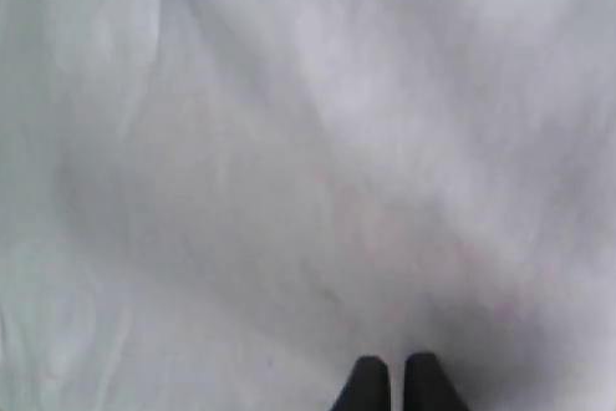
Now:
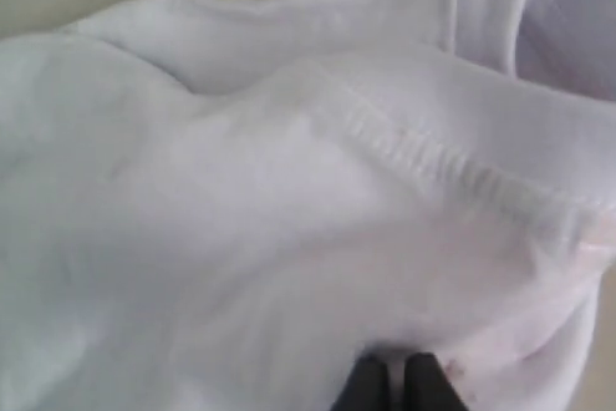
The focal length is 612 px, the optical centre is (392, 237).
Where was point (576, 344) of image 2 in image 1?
out of view
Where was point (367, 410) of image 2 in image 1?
on the gripper
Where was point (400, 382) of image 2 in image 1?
on the gripper
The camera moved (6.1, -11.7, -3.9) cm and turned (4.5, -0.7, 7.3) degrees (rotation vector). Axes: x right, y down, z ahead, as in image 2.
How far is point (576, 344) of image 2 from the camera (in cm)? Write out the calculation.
Match in image 1: out of view, so can't triangulate
Estimated depth ≈ 14.5 cm
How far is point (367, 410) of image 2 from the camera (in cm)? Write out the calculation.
Match in image 1: it moves with the camera, so can't triangulate
Estimated depth ≈ 9.3 cm
